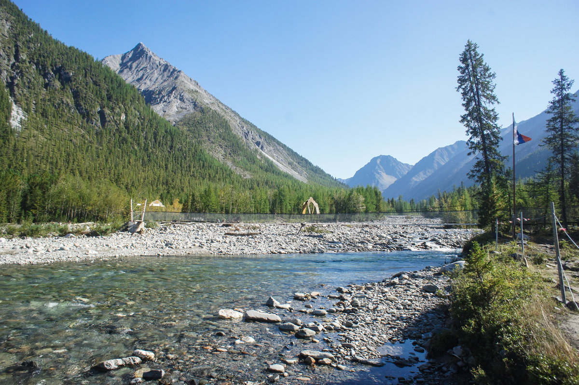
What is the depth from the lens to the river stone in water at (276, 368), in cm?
473.4
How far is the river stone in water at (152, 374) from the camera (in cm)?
448.4
